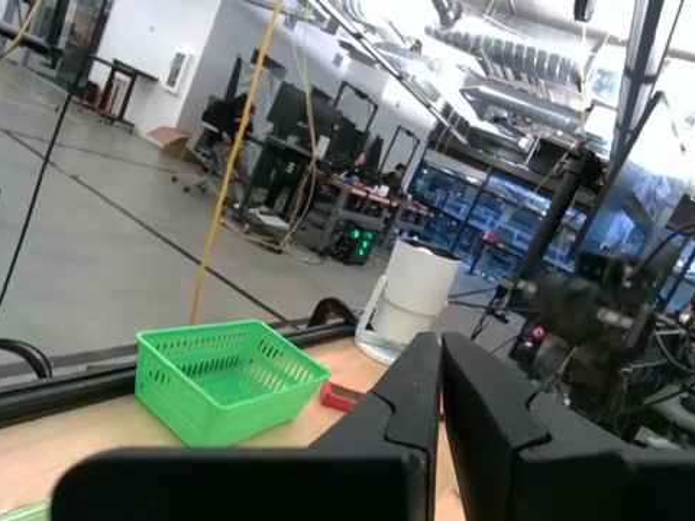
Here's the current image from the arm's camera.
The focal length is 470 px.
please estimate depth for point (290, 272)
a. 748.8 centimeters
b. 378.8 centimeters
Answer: b
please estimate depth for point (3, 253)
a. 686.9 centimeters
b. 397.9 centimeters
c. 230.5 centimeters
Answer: c
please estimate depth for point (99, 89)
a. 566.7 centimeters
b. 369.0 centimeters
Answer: a
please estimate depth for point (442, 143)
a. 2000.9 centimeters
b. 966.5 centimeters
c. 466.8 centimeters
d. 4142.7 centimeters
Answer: c
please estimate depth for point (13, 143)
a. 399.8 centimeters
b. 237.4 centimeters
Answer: a
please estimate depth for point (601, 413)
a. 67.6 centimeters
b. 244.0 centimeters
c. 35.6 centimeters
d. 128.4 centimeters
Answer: a
